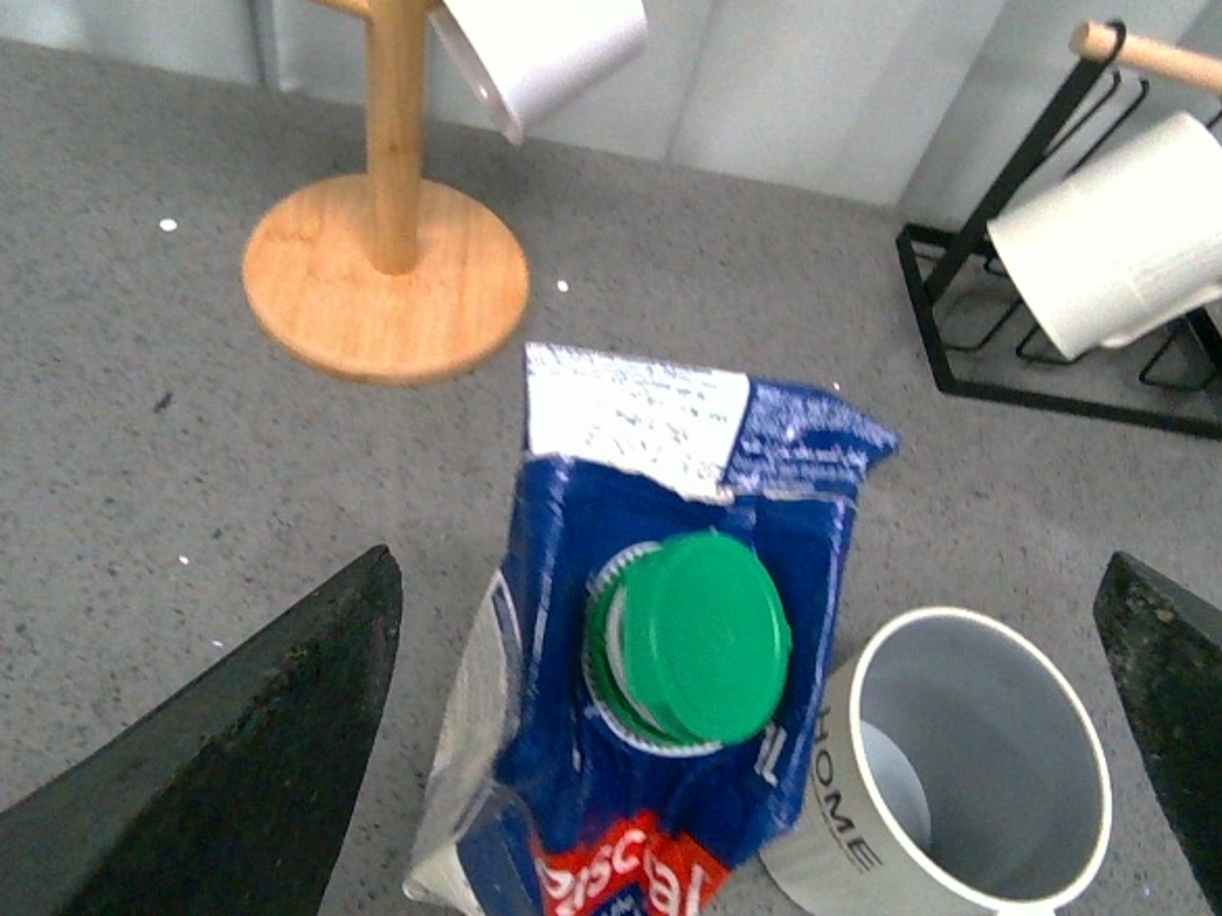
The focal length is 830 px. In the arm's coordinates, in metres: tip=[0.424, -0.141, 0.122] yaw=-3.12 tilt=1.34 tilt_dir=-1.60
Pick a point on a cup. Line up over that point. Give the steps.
Cup: at (1146, 238)
Going straight down, the gripper lands at: (705, 657)
Error right in the image ~ 0.227 m
Error up in the image ~ 0.270 m
Image right, in the arm's axes = (cos(yaw), sin(yaw)) = (cos(-3.12), sin(-3.12)) = (-1.000, -0.022)
Image up, in the arm's axes = (-sin(yaw), cos(yaw)) = (0.022, -1.000)
Move = error right * image right + error up * image up = 0.227 * (-1.000, -0.022) + 0.270 * (0.022, -1.000) = (-0.221, -0.275) m
Target = tip + move = (0.424, -0.141) + (-0.221, -0.275) = (0.203, -0.416) m
Distance to move = sqrt((-0.221)**2 + (-0.275)**2) = 0.353 m
Lined up before moving (within 0.02 m)? 0.353 >= 0.02, so no
